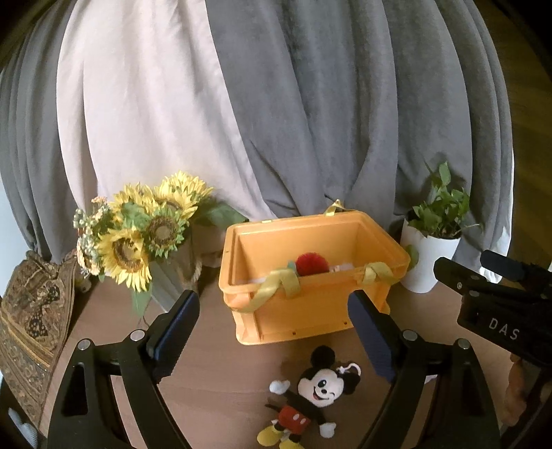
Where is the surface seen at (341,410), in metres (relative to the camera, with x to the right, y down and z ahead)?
(0.097, 0.251, 0.213)

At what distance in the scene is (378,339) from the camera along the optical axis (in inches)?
2.80

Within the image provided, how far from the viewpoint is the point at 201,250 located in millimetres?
512

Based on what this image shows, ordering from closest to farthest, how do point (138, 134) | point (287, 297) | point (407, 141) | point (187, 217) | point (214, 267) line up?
1. point (287, 297)
2. point (187, 217)
3. point (138, 134)
4. point (407, 141)
5. point (214, 267)

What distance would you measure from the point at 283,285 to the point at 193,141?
0.310 meters

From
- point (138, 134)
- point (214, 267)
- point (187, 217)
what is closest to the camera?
point (187, 217)

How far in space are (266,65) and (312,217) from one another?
311mm

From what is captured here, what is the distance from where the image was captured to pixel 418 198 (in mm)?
447

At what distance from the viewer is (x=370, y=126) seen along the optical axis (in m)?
0.325

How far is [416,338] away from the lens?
0.206ft

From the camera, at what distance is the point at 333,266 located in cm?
48.0

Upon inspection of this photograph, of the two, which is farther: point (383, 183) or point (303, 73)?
point (383, 183)

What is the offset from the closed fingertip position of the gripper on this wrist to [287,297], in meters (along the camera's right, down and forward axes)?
(0.019, 0.049, 0.140)

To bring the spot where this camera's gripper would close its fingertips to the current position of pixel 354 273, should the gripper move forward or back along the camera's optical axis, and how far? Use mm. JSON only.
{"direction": "forward", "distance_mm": 141}

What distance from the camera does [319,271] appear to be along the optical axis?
40.8 cm

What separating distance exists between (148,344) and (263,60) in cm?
41.6

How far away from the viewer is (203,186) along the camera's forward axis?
35.1cm

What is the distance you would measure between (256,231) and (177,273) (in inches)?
6.71

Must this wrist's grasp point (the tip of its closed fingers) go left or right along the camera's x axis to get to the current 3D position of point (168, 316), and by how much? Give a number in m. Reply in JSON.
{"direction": "left", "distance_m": 0.046}

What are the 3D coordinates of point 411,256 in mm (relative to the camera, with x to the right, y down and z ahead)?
(250, 39, 324)

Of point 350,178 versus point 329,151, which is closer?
point 329,151

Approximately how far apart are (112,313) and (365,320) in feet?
1.812

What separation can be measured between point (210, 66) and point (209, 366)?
0.583 metres

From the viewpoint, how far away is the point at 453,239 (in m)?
0.289

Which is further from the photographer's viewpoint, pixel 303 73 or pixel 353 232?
pixel 353 232

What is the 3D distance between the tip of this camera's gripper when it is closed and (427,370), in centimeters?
10.0

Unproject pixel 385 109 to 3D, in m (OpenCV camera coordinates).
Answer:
(0.202, -0.224, 0.293)
